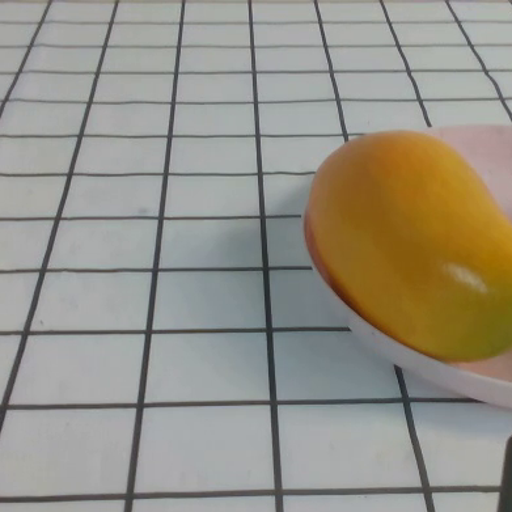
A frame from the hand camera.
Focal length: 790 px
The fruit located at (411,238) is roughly 62 mm across.
